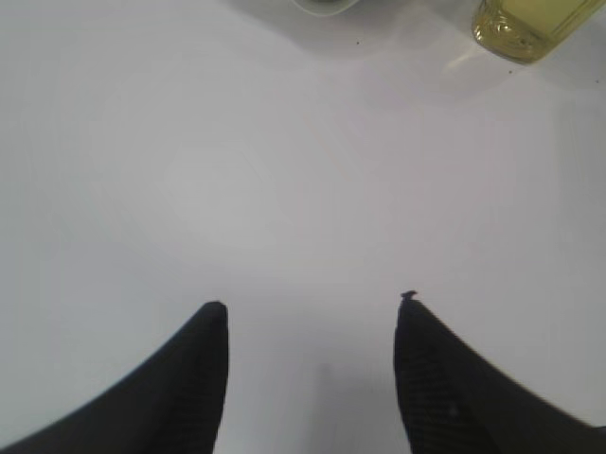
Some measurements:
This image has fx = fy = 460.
<question>camera view, up or down, to get the fingers pointed at the bottle
Reply in plain English.</question>
<answer>Up, in the image.</answer>
<question>The bottle, left of the hand or right of it? Reply in plain English.</question>
<answer>I'm going with right.</answer>
<question>How much further along its pointing direction must the tool tip go to reach the level of the bottle? No need to be exact. Reply in plain English.</question>
<answer>Roughly 252 millimeters ahead of the tips.</answer>
